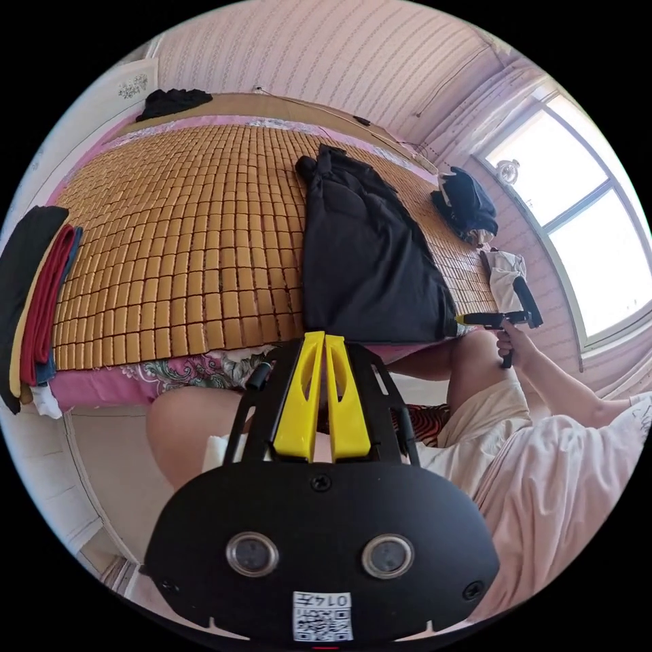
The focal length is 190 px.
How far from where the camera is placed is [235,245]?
0.29 meters

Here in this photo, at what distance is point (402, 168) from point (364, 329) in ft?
3.58

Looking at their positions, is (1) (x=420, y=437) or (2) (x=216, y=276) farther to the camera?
(1) (x=420, y=437)

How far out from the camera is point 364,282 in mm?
360

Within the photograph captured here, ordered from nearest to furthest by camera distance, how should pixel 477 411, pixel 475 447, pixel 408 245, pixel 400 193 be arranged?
pixel 475 447, pixel 477 411, pixel 408 245, pixel 400 193

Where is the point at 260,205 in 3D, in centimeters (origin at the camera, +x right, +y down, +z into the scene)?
(-14.0, -26.5, 33.4)

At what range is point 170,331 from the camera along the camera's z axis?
0.710 ft

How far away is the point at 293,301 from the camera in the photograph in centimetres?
29.6

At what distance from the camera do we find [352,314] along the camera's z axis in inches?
12.91

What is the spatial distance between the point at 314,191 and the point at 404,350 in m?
0.43

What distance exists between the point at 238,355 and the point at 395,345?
11.28 inches

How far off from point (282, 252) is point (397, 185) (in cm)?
70.5

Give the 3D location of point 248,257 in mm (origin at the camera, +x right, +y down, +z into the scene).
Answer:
(-132, -126, 290)

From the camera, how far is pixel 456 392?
1.438 ft

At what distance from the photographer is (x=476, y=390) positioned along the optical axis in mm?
391

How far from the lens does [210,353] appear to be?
23.3 cm

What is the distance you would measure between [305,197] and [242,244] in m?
0.21

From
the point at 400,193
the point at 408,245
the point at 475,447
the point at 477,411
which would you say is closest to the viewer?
the point at 475,447

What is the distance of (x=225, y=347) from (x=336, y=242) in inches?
11.37

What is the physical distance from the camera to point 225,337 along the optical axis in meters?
0.24

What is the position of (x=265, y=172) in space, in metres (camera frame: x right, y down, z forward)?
(-0.161, -0.411, 0.373)

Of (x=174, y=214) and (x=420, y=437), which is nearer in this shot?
(x=174, y=214)
